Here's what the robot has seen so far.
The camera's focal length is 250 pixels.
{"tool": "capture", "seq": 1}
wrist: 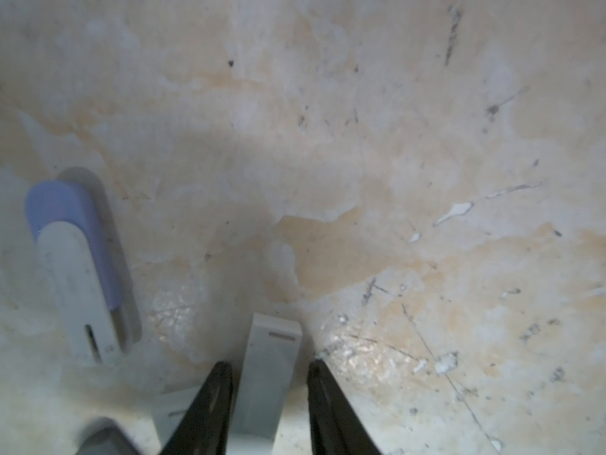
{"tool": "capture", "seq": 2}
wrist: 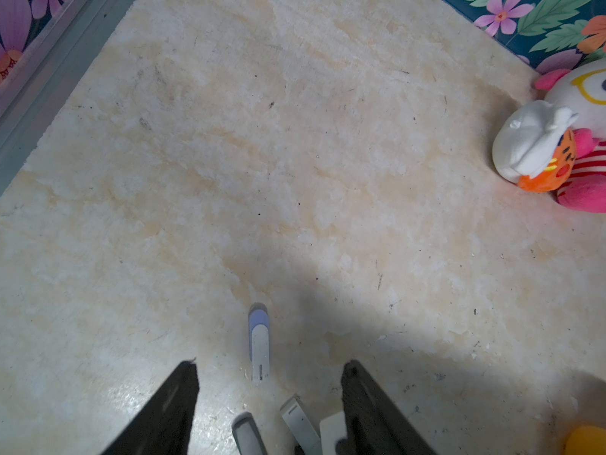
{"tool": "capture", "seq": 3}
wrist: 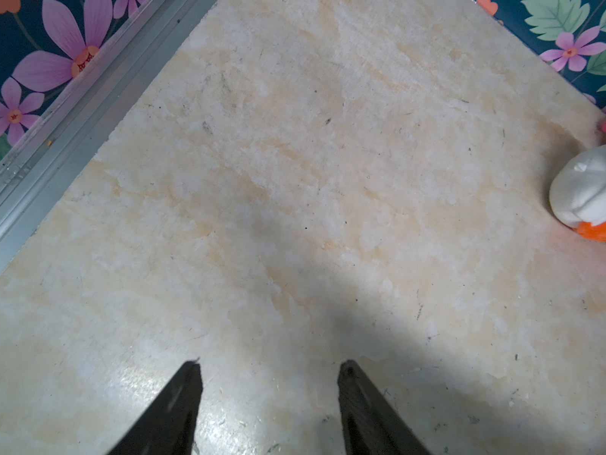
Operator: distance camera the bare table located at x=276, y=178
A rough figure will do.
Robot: 25 cm.
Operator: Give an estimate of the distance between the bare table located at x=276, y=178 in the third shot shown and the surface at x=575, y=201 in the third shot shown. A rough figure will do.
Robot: 33 cm.
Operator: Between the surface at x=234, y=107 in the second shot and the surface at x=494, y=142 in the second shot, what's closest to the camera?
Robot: The surface at x=234, y=107 in the second shot.
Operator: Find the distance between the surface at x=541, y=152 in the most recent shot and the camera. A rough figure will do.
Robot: 37 cm.
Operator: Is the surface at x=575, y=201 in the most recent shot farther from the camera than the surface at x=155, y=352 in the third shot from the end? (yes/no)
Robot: Yes.
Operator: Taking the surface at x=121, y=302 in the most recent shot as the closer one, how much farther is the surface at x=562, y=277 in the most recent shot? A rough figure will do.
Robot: 15 cm.
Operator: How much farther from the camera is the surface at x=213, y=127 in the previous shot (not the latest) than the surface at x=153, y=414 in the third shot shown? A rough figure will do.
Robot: 18 cm.
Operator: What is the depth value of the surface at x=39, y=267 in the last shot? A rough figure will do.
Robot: 18 cm.
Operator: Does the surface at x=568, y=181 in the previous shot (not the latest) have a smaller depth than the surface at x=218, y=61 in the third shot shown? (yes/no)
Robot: No.
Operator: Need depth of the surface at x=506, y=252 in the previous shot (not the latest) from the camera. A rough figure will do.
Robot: 35 cm.
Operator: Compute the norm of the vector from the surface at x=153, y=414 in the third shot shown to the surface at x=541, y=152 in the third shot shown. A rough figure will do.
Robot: 48 cm.
